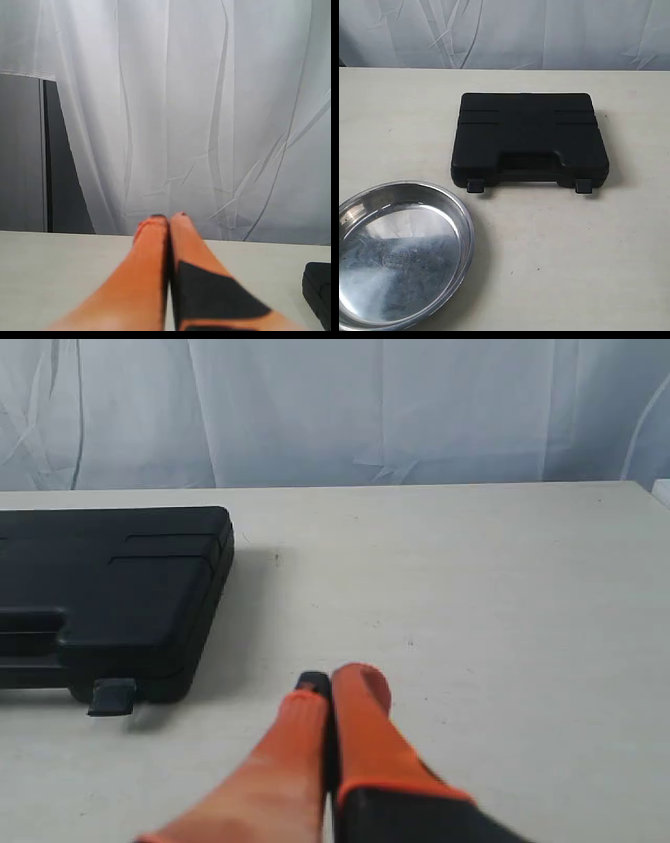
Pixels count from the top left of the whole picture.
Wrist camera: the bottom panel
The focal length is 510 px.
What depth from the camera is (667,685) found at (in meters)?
0.356

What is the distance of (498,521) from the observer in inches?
22.45

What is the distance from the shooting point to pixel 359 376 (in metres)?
0.657

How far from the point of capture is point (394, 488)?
66.0cm

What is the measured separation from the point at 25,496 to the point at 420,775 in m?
0.753

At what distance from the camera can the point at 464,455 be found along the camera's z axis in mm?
700

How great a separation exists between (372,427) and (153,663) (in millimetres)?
460

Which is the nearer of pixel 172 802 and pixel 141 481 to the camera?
pixel 172 802

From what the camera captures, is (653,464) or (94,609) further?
(653,464)

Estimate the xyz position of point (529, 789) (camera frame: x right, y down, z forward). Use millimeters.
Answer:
(111, 125, 294)

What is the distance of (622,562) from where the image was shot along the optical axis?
48.8cm

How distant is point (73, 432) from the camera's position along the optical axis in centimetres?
72.4

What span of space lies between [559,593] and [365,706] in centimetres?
40.4

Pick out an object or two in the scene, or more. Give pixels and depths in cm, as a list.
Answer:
- black tool case (116, 592): 38.7 cm

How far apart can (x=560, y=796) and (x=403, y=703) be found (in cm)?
10.6

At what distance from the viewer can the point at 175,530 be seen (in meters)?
0.471

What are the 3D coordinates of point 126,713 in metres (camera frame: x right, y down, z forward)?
(-0.134, 0.094, 0.338)

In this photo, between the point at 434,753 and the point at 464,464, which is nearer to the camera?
the point at 434,753
